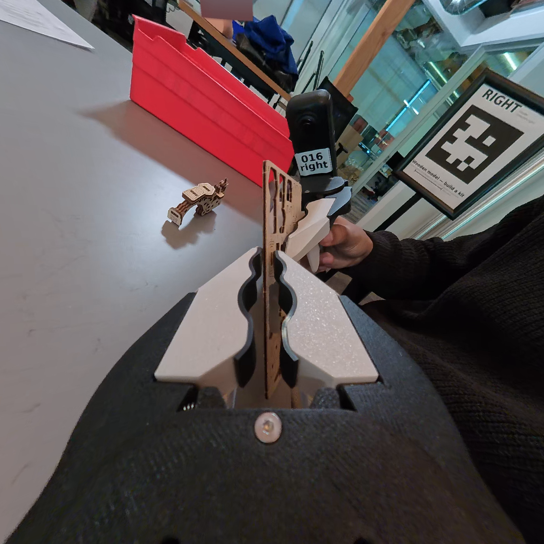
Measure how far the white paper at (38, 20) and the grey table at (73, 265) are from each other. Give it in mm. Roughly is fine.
499 mm
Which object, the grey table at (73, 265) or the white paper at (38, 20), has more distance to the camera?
the white paper
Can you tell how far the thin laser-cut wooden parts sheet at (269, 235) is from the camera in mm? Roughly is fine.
148 mm
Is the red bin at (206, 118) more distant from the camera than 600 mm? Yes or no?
no
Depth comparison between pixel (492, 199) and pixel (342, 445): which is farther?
pixel (492, 199)
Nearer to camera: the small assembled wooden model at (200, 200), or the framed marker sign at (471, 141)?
the small assembled wooden model
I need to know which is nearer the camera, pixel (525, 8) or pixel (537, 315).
pixel (537, 315)
